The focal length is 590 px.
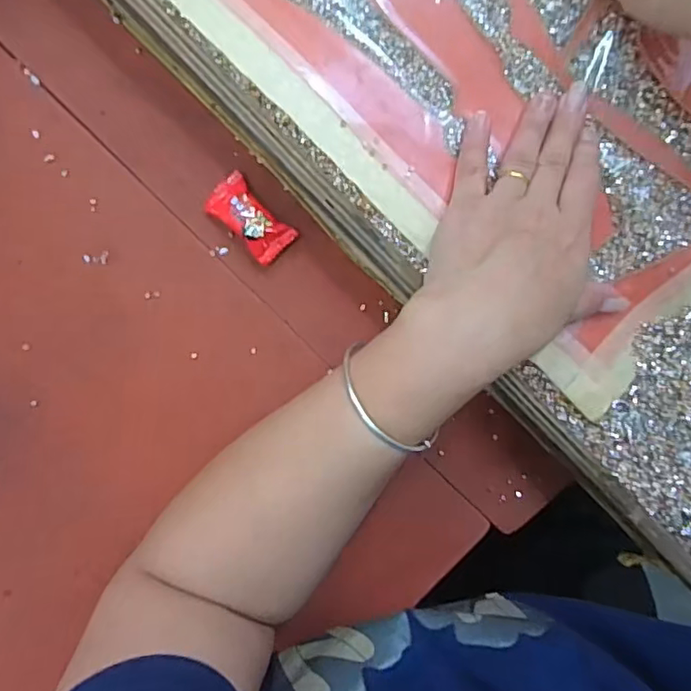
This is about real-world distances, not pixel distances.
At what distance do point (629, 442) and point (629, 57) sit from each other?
22.1 centimetres

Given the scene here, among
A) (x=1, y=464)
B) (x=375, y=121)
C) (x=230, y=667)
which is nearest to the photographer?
(x=230, y=667)

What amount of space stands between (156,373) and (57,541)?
0.383ft

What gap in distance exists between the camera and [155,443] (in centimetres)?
35.7

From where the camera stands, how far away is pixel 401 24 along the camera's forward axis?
317 mm

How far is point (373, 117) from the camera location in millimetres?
316

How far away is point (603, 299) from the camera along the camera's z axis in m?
0.334

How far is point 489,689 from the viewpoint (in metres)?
0.253

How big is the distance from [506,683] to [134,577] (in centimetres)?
17.7

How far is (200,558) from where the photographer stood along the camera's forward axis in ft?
0.923

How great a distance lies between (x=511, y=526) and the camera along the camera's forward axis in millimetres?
374

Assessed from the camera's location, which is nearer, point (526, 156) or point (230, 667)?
point (230, 667)

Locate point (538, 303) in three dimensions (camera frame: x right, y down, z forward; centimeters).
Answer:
(9.0, -2.0, 27.3)

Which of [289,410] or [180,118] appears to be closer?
[289,410]

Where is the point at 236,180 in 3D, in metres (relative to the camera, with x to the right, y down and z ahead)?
(-0.061, -0.092, 0.327)

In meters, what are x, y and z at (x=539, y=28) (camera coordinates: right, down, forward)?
(0.107, -0.174, 0.315)

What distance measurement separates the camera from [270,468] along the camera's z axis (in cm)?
28.0

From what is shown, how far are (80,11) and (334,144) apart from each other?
0.514ft

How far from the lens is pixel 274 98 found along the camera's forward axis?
30.4 cm

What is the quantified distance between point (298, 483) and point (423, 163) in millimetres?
182

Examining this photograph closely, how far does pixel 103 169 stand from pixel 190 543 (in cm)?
20.7

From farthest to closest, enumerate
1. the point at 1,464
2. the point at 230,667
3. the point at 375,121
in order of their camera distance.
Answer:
the point at 1,464
the point at 375,121
the point at 230,667
